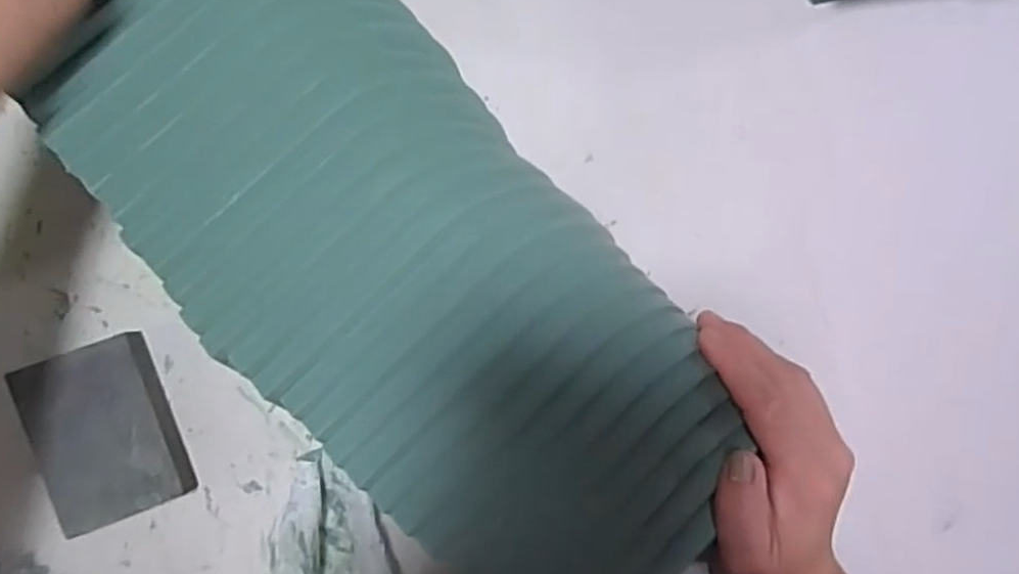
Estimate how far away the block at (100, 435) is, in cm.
41.6
